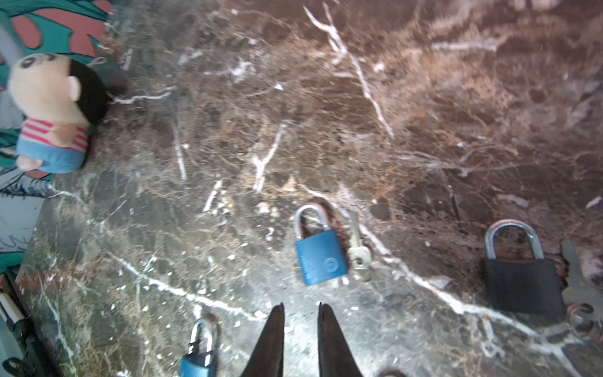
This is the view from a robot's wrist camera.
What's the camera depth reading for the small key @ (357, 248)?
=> Estimated at 17.1 cm.
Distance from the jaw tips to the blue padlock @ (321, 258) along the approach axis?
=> Estimated 6.7 cm.
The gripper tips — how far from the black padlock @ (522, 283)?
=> The fingertips are 13.1 cm from the black padlock @ (522, 283).
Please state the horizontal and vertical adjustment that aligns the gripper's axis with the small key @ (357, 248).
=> Aligning the claw with the small key @ (357, 248) in the tool frame takes 4.9 cm right and 2.6 cm down.
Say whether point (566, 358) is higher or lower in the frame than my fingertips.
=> Point (566, 358) is lower in the frame.
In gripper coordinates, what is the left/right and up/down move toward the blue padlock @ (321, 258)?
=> To line the gripper up with the blue padlock @ (321, 258) in its own frame, it should move 1.9 cm right and 3.0 cm down.
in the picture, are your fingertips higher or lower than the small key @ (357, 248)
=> In the picture, the fingertips appear lower than the small key @ (357, 248).
